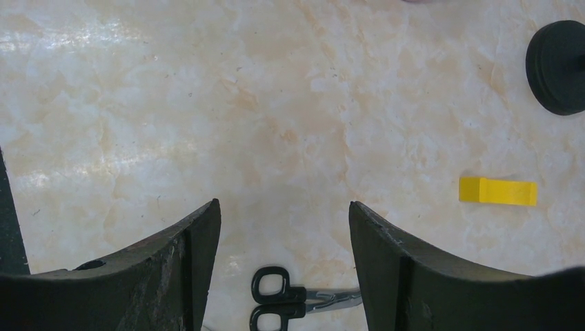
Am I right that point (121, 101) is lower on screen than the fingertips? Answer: No
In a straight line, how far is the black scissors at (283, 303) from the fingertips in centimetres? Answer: About 14.2 centimetres
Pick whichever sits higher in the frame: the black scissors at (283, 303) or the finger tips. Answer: The finger tips
